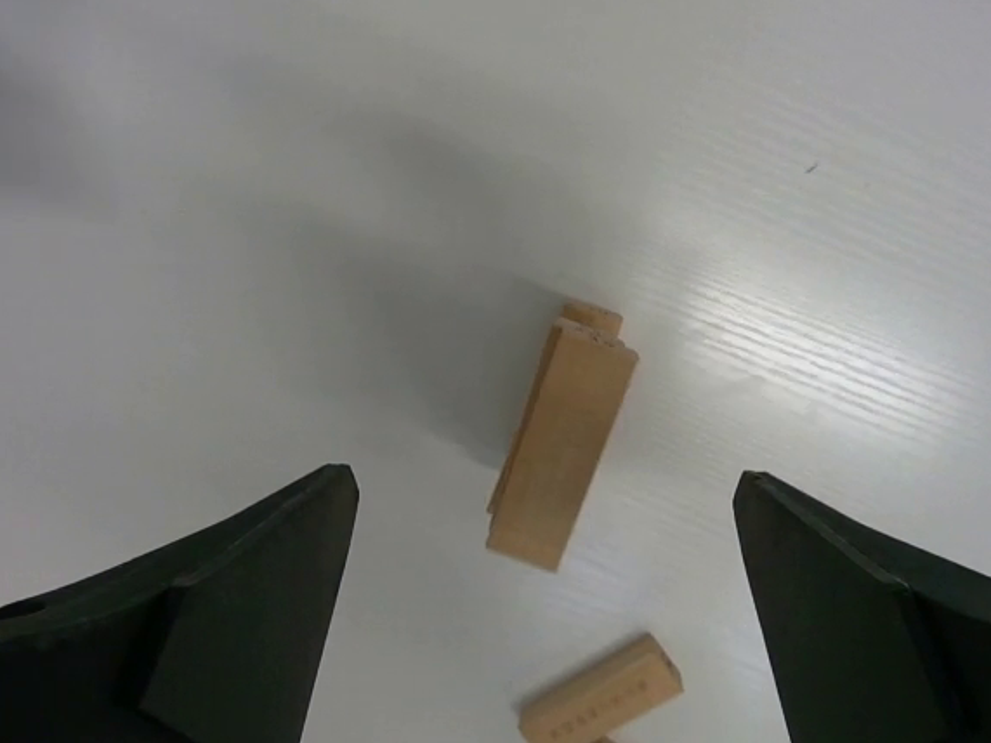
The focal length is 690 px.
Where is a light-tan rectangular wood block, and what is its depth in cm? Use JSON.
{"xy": [634, 679], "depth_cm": 30.0}
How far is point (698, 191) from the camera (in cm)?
26.6
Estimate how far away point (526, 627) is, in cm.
31.2
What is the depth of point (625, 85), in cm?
26.0
